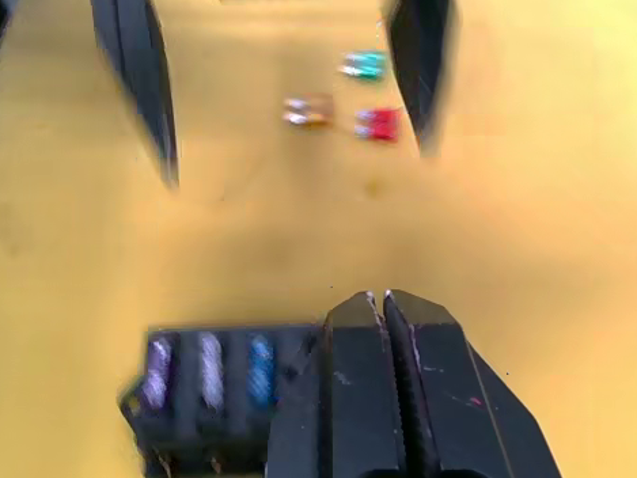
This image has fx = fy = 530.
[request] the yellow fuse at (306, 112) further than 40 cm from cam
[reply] no
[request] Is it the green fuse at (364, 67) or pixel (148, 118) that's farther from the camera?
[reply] green fuse at (364, 67)
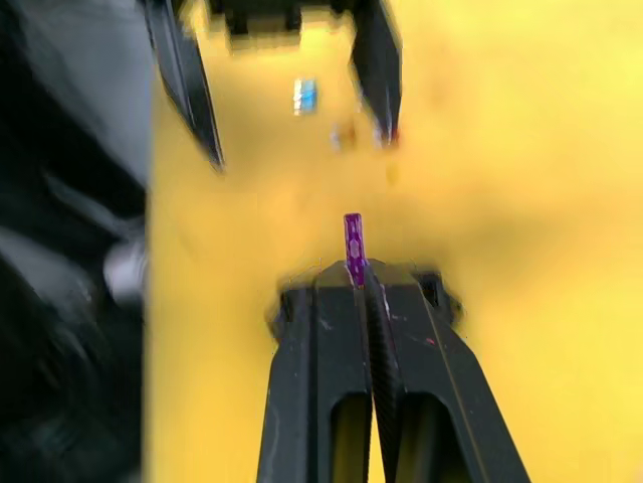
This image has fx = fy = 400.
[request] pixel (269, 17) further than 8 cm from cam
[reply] yes
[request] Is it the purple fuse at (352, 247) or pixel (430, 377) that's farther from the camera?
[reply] purple fuse at (352, 247)
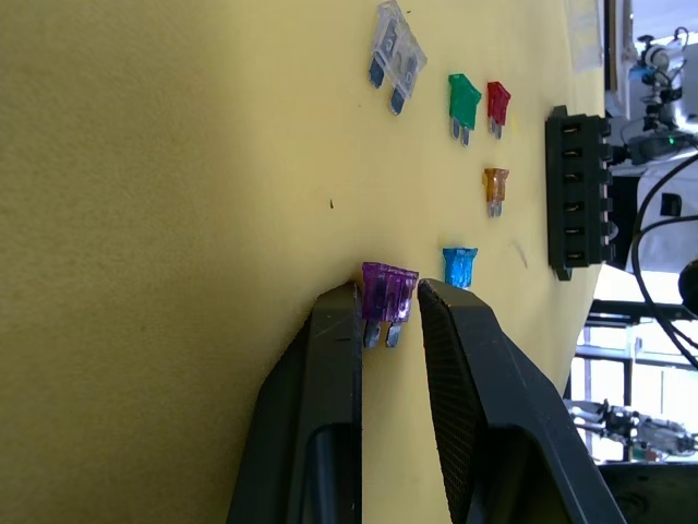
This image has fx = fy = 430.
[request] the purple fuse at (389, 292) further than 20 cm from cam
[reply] no
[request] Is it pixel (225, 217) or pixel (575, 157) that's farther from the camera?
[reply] pixel (575, 157)
